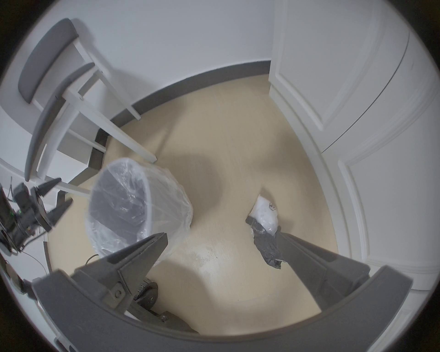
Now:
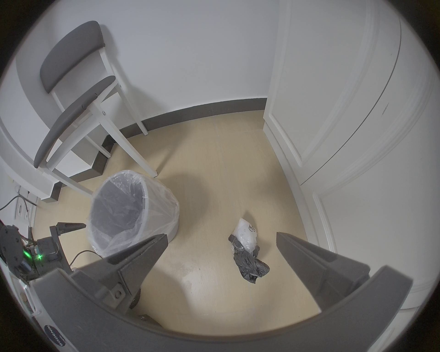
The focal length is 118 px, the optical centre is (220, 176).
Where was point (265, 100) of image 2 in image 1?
[268, 62]
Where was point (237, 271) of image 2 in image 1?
[258, 256]
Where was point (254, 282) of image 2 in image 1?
[279, 267]
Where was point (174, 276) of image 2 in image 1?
[191, 268]
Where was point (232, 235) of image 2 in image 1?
[249, 217]
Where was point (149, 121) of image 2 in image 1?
[140, 104]
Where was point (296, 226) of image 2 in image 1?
[318, 200]
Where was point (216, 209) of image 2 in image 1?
[228, 188]
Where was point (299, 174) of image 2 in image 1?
[320, 140]
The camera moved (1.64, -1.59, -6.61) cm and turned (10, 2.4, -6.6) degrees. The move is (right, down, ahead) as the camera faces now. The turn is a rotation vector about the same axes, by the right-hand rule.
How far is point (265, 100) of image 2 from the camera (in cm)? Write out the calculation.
In image 1: (268, 62)
Lens distortion: too large to triangulate
Depth by eye ≈ 67.2 cm
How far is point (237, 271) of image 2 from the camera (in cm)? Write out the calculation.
In image 1: (258, 256)
Lens distortion: too large to triangulate
Depth by eye ≈ 34.8 cm
